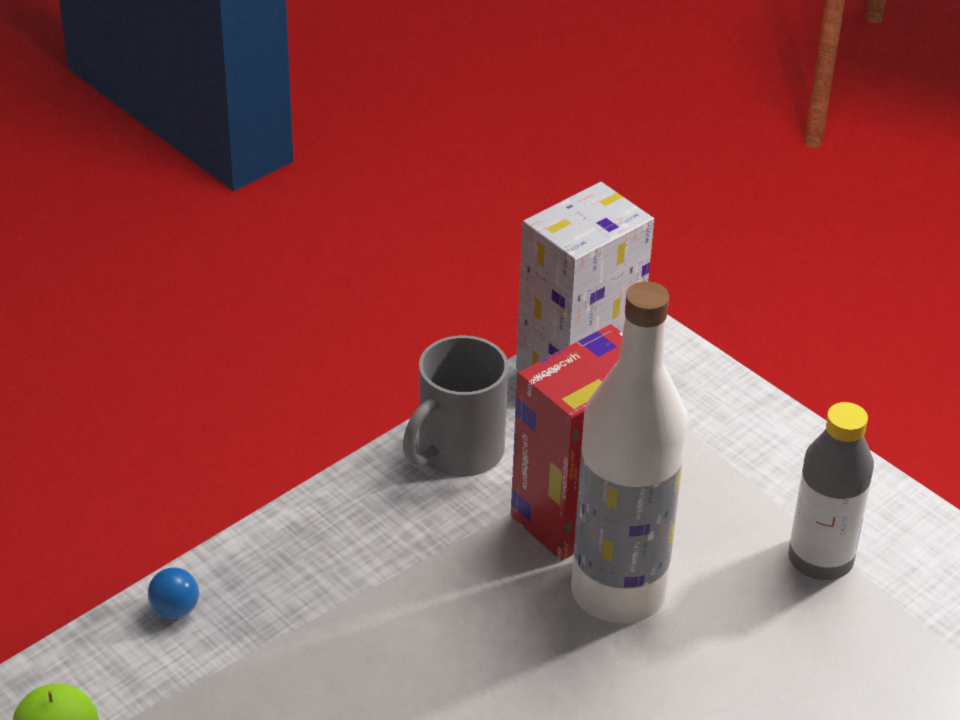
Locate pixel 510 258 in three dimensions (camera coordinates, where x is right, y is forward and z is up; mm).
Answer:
(43, 2943, 143)

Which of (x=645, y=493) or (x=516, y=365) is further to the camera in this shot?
(x=516, y=365)

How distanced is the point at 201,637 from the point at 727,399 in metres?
0.515

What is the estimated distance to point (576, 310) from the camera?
175.3 centimetres

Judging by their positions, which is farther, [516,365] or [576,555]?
[516,365]

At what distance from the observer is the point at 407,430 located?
169.7 centimetres

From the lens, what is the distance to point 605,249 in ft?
5.687

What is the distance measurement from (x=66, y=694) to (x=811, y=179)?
1854 millimetres

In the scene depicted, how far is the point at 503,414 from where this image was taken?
1739 millimetres

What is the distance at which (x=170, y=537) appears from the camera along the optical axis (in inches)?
99.44

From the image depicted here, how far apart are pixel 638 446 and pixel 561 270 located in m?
0.268

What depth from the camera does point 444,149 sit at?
3.135 meters

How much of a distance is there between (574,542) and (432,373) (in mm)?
214

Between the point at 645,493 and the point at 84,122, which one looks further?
the point at 84,122

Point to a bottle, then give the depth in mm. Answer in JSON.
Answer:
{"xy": [832, 496], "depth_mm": 1611}

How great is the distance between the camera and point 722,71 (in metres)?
3.309

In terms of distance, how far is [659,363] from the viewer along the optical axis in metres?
1.492

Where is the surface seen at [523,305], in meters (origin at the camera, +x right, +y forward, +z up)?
(0.037, 1.804, 0.047)
